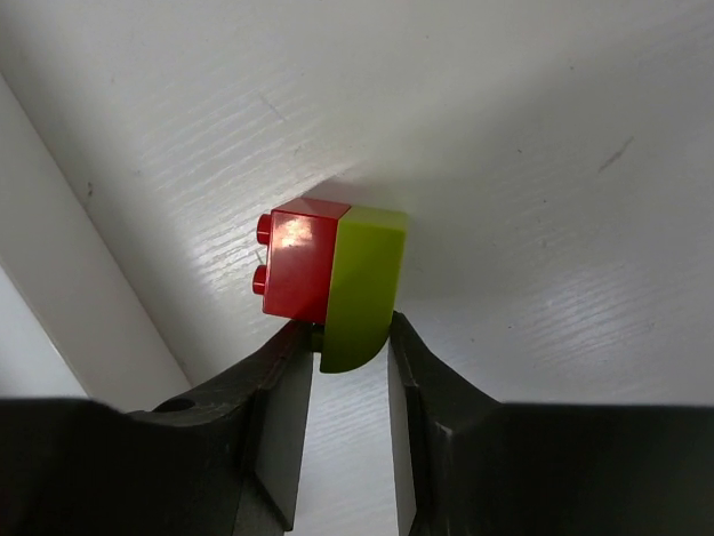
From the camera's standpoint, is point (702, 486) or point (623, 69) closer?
point (702, 486)

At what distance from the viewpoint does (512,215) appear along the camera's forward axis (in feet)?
0.481

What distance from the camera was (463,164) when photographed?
144mm

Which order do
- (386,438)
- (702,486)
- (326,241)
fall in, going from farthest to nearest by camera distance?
(386,438) → (326,241) → (702,486)

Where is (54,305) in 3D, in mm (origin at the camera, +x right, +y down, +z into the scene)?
(-95, 12, 142)

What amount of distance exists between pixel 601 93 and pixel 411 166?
61 millimetres

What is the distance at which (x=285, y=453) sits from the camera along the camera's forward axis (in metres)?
0.095

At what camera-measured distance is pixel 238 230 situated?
163 millimetres

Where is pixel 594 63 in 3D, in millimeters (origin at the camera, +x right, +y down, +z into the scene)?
(71, -61, 130)

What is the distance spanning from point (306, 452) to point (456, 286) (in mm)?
94

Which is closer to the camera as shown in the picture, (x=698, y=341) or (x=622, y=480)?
(x=622, y=480)

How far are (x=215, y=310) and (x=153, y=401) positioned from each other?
39 mm

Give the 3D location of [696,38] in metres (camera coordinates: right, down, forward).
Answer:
(0.097, -0.066, 0.125)

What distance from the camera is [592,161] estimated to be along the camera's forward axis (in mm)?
138

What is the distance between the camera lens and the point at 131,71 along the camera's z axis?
152 millimetres

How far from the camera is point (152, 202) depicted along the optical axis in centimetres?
16.5

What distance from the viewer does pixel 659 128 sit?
0.132 meters

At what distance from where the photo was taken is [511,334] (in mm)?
158

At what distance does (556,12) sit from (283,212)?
0.099 m

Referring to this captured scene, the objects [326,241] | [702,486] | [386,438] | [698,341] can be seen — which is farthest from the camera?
[386,438]

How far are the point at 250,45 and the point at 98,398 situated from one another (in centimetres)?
12.2

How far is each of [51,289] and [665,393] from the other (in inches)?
8.29

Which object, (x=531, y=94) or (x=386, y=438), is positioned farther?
(x=386, y=438)
